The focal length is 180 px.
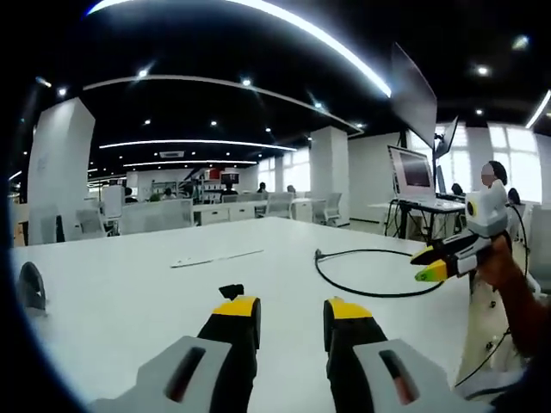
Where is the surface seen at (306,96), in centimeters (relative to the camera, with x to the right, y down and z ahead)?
(35.9, -225.1, 302.3)

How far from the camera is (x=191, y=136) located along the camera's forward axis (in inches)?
170.69

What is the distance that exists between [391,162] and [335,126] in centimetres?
430.8

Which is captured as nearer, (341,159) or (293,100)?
(293,100)

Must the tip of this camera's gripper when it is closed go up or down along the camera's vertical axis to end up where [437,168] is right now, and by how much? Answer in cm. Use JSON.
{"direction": "up", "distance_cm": 42.4}

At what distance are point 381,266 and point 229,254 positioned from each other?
44.1cm

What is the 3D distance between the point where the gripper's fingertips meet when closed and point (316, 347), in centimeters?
13.8

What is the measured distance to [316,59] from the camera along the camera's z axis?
1.937 metres

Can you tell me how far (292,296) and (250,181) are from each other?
6263mm

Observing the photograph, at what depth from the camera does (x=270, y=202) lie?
2722 mm

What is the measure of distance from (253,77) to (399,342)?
10.685 ft

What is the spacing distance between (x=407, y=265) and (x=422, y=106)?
0.797m

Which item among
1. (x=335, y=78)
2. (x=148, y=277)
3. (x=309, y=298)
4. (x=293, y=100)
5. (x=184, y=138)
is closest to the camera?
(x=309, y=298)

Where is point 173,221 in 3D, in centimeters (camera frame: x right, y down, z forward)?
(-74.3, 6.0, 100.6)

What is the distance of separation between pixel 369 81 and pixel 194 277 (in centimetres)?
346.8

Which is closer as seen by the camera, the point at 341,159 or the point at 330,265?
the point at 330,265

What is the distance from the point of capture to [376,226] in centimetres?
428.5

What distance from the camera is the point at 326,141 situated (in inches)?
170.97

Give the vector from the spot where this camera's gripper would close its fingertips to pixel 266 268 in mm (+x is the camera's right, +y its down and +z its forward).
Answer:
(-53, 91, 314)

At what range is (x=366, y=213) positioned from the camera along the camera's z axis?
16.145 ft

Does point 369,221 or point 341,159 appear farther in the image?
point 369,221

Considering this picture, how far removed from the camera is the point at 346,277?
373mm

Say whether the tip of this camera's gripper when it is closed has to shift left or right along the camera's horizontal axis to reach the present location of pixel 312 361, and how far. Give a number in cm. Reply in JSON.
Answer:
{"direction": "right", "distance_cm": 3.1}

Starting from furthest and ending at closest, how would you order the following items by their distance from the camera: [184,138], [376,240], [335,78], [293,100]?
1. [184,138]
2. [293,100]
3. [335,78]
4. [376,240]

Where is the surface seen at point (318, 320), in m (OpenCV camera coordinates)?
(0.045, 0.163, 0.238)

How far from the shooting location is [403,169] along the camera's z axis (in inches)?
26.55

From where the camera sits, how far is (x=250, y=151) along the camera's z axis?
5.905 m
